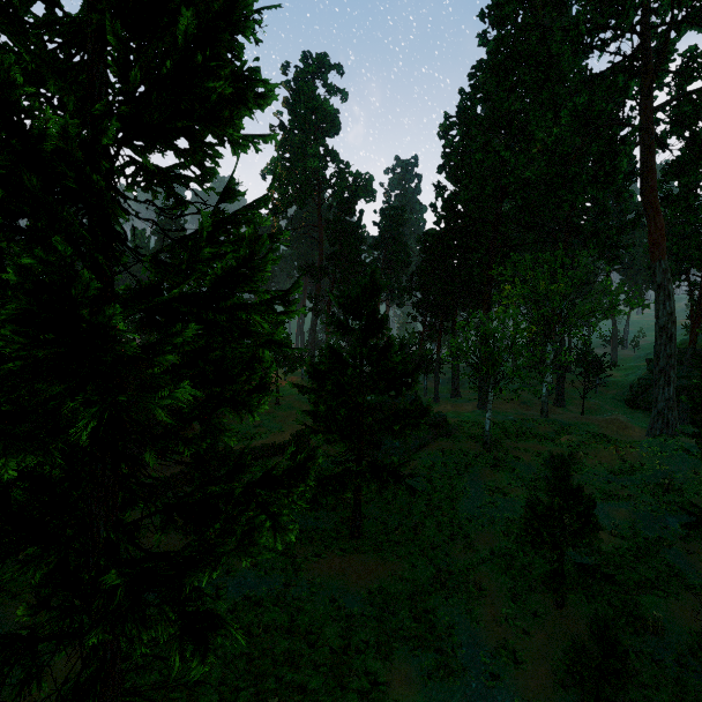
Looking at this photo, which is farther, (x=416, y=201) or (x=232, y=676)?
(x=416, y=201)

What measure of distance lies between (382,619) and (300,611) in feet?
11.3

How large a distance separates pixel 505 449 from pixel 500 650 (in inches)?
614

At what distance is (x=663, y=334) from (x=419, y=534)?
78.6ft

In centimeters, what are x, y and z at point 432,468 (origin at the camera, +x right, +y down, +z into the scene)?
(570, 816, 2568)

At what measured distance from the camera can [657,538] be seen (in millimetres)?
18652

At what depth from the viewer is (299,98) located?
62.1 m

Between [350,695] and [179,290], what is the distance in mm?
14798

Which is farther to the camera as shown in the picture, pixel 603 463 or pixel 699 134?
pixel 699 134

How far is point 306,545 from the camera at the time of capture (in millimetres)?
19187

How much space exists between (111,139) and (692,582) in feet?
80.8

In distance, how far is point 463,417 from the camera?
38872mm

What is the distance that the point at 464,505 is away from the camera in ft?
70.9

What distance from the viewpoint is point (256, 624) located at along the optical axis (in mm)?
14687

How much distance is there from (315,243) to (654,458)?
6329 cm

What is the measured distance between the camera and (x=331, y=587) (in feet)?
55.0

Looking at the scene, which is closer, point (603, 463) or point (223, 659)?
point (223, 659)

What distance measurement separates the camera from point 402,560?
1837 cm

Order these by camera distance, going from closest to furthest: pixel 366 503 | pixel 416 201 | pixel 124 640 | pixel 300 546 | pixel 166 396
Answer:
pixel 166 396
pixel 124 640
pixel 300 546
pixel 366 503
pixel 416 201

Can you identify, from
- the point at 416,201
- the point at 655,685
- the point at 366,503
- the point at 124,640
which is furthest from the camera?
the point at 416,201

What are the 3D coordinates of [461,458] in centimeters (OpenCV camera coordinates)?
(786, 766, 2613)

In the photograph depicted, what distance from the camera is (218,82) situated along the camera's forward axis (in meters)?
5.08

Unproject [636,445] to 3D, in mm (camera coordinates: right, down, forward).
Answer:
(20654, 6779, 26335)
